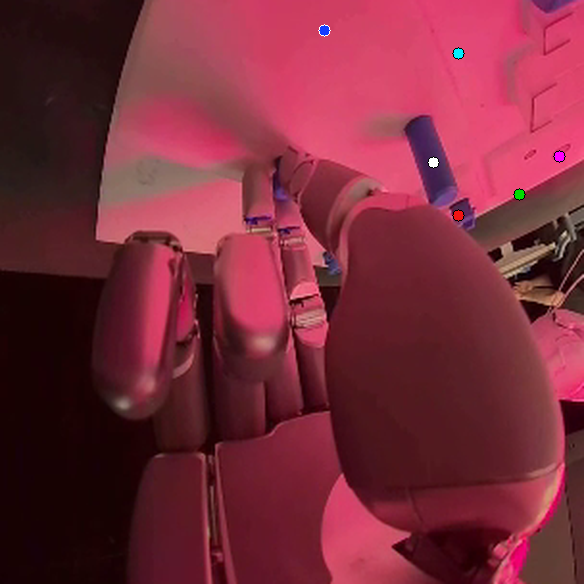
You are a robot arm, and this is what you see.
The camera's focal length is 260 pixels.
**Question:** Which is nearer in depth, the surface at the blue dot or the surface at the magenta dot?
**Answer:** the surface at the blue dot

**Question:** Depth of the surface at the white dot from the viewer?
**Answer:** approximately 10.4 centimetres

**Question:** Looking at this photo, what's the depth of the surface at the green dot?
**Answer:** approximately 25.3 centimetres

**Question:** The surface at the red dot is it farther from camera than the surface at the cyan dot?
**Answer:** yes

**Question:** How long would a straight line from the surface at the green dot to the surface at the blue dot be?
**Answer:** approximately 35.2 centimetres

